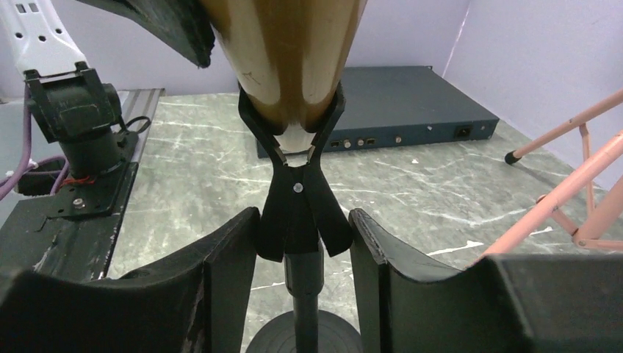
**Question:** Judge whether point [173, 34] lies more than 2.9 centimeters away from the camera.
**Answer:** yes

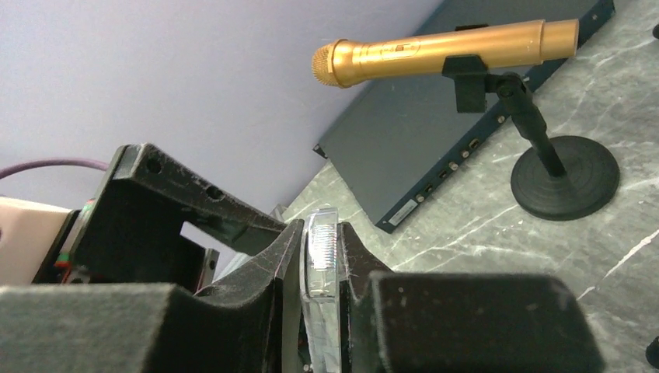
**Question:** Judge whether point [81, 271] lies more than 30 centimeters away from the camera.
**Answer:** no

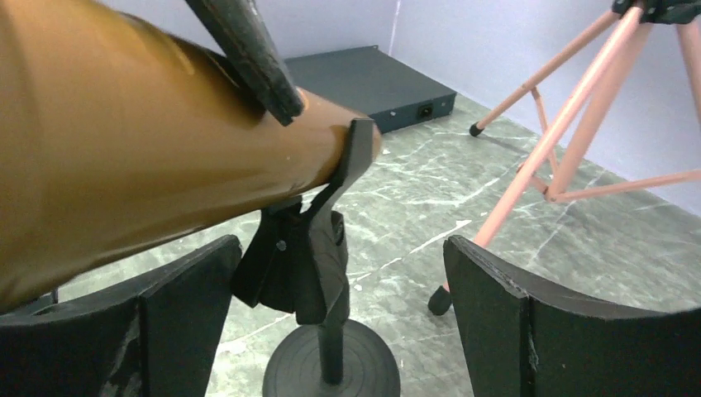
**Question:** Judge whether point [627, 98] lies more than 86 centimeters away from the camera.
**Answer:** no

